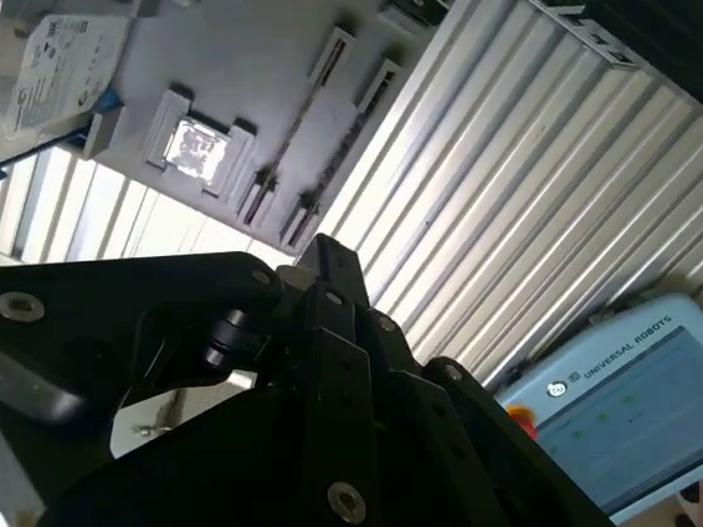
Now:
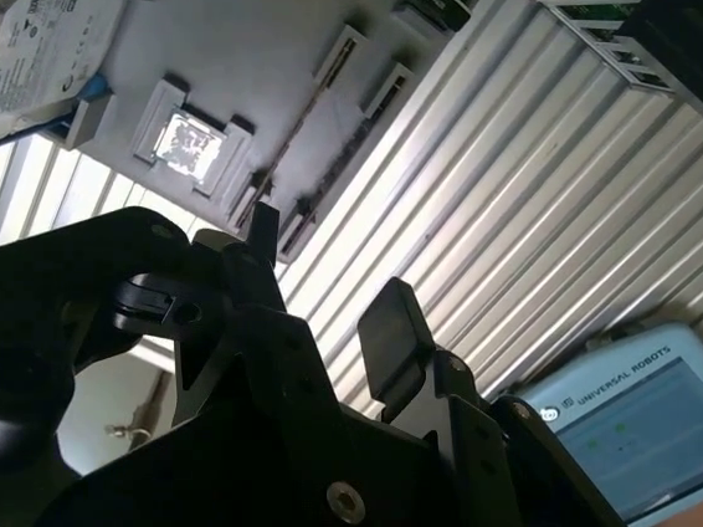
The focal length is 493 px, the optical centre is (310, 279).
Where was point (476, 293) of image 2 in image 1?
[478, 274]
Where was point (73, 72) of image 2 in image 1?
[87, 88]
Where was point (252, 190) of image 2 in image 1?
[257, 188]
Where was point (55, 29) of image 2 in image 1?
[70, 49]
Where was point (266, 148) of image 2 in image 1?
[268, 147]
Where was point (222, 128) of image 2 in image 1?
[226, 131]
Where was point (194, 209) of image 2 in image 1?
[204, 209]
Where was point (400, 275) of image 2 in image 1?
[404, 260]
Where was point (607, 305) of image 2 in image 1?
[609, 278]
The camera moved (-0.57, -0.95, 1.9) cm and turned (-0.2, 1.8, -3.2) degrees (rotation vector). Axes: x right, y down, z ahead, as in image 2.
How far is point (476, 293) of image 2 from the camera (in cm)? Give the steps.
In image 1: (478, 274)
Lens distortion: small
With the camera's turn undone = (478, 274) rotated by (0.2, -1.8, 3.2) degrees = (461, 281)
Parallax in x = 461 − 476 = -15 px
Pixels from centre = 461 − 310 = 151 px
Depth = (focal length × move right − pixels from centre × move ahead) / parallax = (493 × (-0.57) − 151 × 1.9) / (-15) = (-281.01 − 286.9) / (-15) = -567.91 / (-15) = 37.9 cm
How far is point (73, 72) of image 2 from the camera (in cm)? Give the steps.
In image 1: (87, 88)
Lens distortion: small
With the camera's turn undone = (87, 88) rotated by (0.2, -1.8, 3.2) degrees = (79, 70)
Parallax in x = 79 − 73 = 6 px, too small to triangulate
Depth by eye ≈ 26.2 cm
